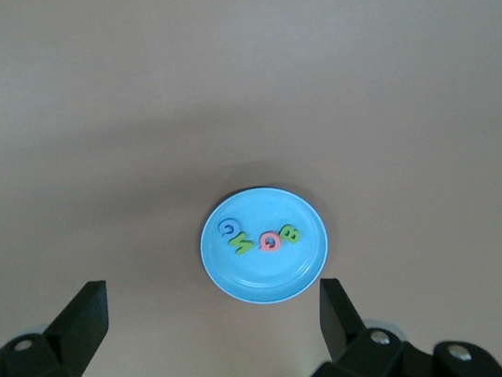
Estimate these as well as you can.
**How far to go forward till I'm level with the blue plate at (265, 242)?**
It's 16 inches.

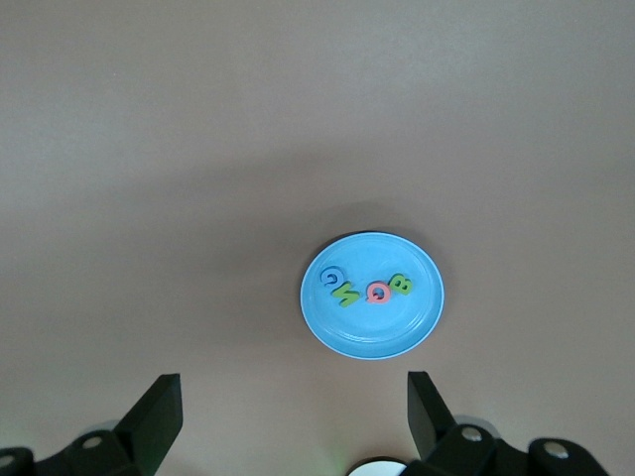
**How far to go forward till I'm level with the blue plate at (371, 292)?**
It's 15 inches.

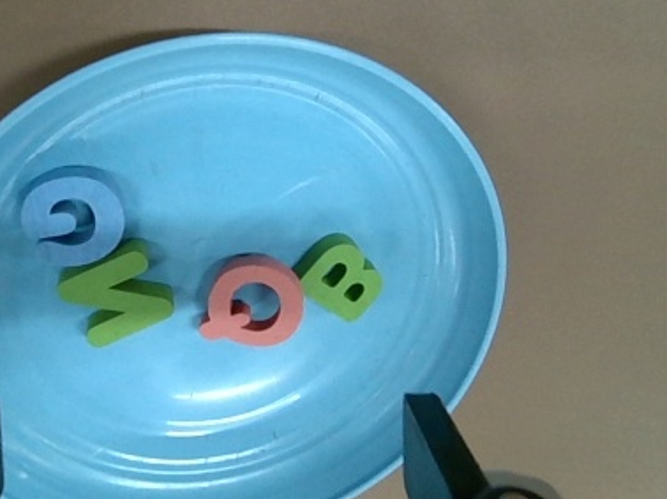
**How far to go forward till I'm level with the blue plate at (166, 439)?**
It's 4 inches.

